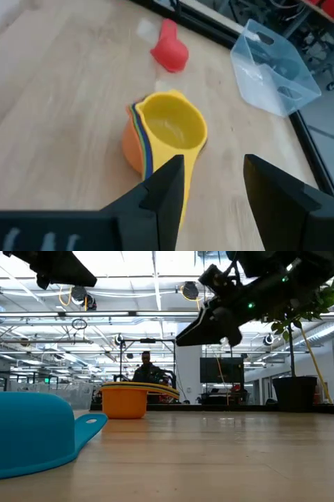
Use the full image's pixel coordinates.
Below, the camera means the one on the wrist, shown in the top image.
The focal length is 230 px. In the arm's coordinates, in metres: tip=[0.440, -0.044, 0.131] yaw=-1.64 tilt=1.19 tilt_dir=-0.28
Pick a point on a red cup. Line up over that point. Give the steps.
Red cup: pixel (169, 53)
Spot straight below the gripper: (129, 244)
Gap right in the picture ≈ 0.003 m
Gap up in the picture ≈ 0.271 m
Picture right, in the arm's axes = (cos(yaw), sin(yaw)) = (cos(-1.64), sin(-1.64)) = (-0.069, -0.998)
Picture up, in the arm's axes = (-sin(yaw), cos(yaw)) = (0.998, -0.069)
Move = gap right × picture right + gap up × picture up = 0.003 × (-0.069, -0.998) + 0.271 × (0.998, -0.069) = (0.270, -0.022) m
New position = tip + move = (0.440, -0.044) + (0.270, -0.022) = (0.710, -0.066) m
Distance to move = √(0.270² + (-0.022)²) = 0.271 m
Lined up to begin with (within 0.02 m)? 0.271 ≥ 0.02, so no
